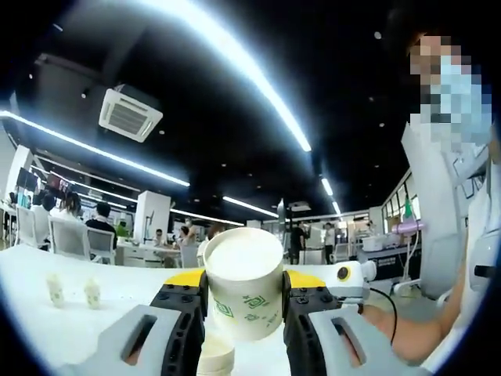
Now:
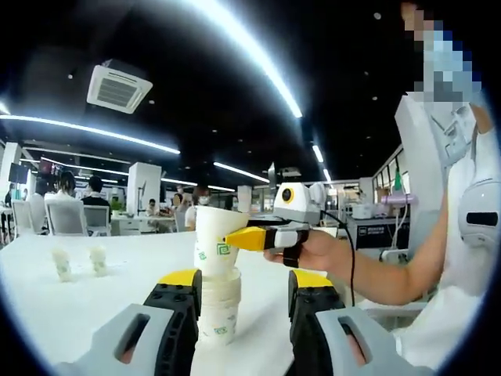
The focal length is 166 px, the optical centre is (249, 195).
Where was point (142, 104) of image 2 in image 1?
[152, 134]
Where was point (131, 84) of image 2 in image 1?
[141, 112]
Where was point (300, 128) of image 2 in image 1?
[308, 162]
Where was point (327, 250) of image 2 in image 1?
hidden
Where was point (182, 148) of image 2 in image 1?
[192, 180]
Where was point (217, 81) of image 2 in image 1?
[226, 114]
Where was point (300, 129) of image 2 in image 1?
[309, 163]
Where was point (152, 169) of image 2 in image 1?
[161, 199]
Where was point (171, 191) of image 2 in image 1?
[179, 222]
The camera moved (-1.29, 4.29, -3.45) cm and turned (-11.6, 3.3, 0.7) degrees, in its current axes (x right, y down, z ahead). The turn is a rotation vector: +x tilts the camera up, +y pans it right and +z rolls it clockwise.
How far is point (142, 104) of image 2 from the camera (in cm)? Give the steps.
Match in image 1: (152, 134)
Lens distortion: too large to triangulate
Estimated depth ≈ 227.5 cm
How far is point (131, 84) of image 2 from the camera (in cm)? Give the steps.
Match in image 1: (141, 112)
Lens distortion: too large to triangulate
Estimated depth ≈ 139.7 cm
